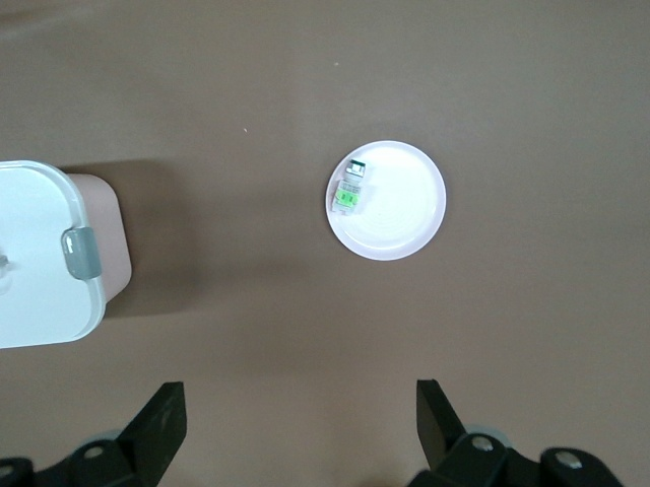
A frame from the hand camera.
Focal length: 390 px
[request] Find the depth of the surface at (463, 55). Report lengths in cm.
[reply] 57.5 centimetres
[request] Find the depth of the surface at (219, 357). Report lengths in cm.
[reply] 68.7 centimetres
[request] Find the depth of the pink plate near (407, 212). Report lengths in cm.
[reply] 62.4 centimetres
